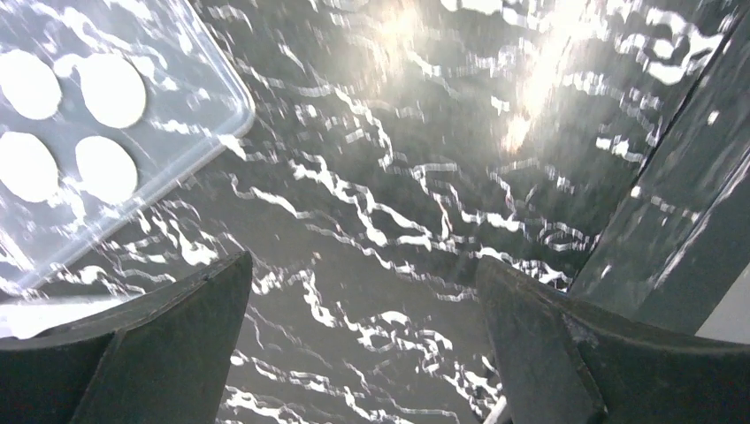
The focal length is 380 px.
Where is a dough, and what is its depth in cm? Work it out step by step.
Position in the image: (108, 170)
Opposite edges: (96, 136), (119, 203)
Span in pixels = sqrt((119 - 96)**2 + (203 - 136)**2) = 71 px
Real span ~ 7.0 cm
Distance from the camera = focal length * real span / span in pixels = 380 * 7.0 / 71 = 37.5 cm
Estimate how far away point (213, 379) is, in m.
0.115
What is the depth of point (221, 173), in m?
0.373
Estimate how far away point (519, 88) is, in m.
0.316
